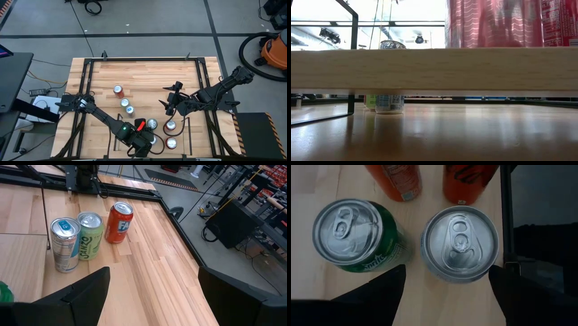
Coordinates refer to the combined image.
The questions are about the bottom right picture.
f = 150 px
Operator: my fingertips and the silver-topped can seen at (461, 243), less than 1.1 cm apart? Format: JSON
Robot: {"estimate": false}
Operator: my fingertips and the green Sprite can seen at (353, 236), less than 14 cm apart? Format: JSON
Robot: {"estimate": true}
